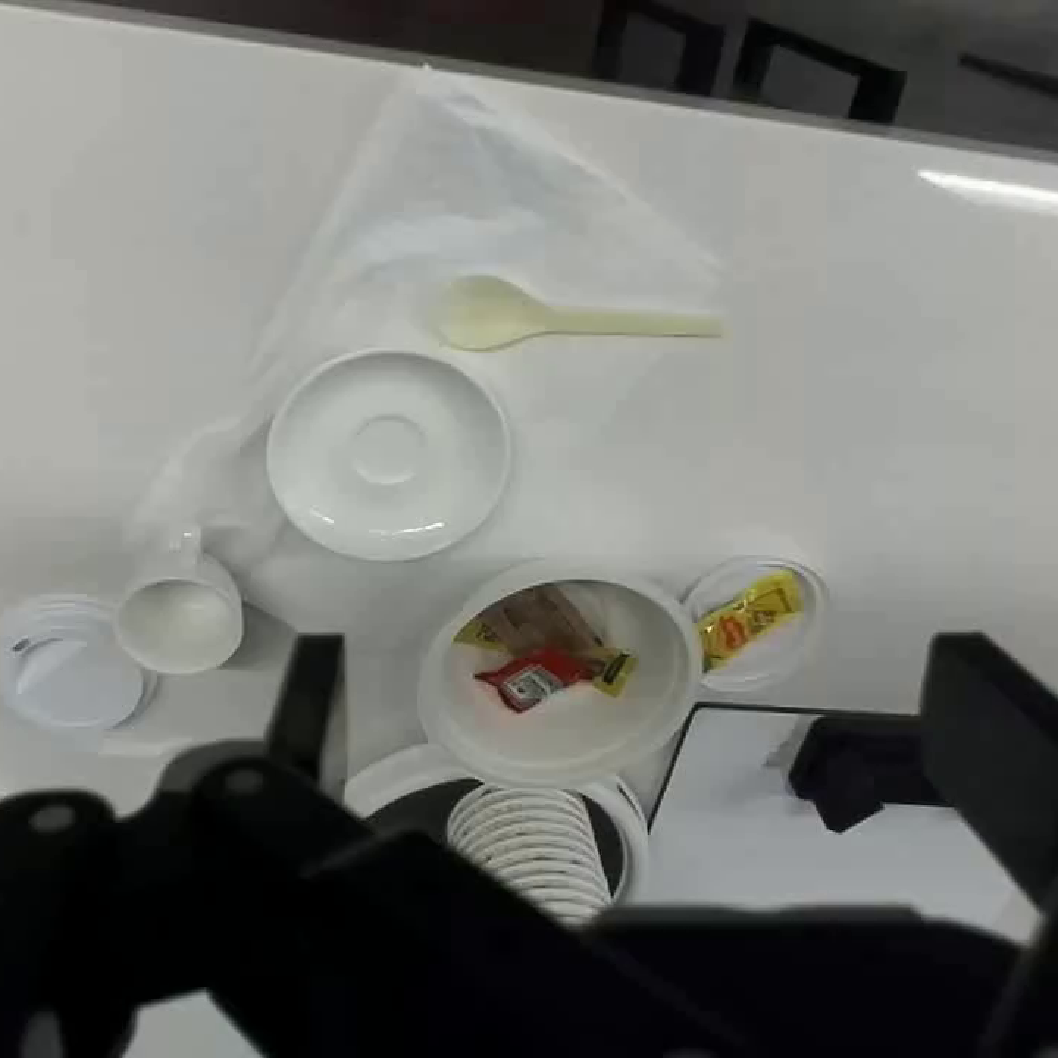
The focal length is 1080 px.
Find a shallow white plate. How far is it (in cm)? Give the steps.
Position in the image: (391, 443)
Endpoints: (268, 456), (510, 456)
Span in pixels = 510 − 268 = 242 px
Real span ≈ 12.0 cm
Distance = focal length × real span ÷ span in pixels = 1080 × 12.0 ÷ 242 = 53.6 cm
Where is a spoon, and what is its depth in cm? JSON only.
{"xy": [495, 313], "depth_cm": 50.9}
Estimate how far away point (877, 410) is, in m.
0.558
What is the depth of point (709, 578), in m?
0.604
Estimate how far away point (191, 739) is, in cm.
63.9
